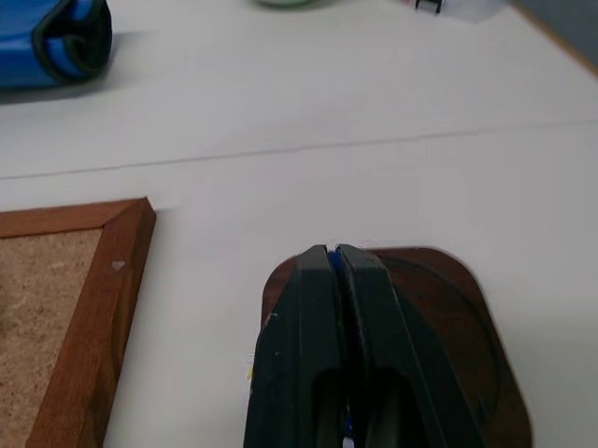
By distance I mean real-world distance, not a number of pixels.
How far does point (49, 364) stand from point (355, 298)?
0.429 feet

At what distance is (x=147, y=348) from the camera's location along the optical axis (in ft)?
0.50

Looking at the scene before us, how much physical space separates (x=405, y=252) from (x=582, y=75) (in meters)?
0.25

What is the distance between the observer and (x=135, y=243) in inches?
6.83

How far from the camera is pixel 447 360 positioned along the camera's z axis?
0.200 ft

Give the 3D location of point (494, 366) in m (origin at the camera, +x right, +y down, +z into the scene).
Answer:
(0.069, 0.050, 0.124)

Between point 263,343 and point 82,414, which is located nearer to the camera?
point 263,343

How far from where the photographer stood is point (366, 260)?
82 millimetres

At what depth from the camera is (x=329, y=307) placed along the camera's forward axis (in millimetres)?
67

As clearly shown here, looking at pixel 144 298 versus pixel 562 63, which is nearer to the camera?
pixel 144 298

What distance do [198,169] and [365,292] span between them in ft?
0.58

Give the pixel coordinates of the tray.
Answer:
(448,307)

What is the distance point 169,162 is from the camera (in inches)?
9.09

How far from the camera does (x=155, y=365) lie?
5.79 inches

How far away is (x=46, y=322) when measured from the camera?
0.15m

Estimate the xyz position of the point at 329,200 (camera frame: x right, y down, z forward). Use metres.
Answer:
(0.020, -0.012, 0.205)

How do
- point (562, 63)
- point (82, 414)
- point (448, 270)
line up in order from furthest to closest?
point (562, 63), point (448, 270), point (82, 414)

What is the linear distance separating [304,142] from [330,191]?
0.162 ft
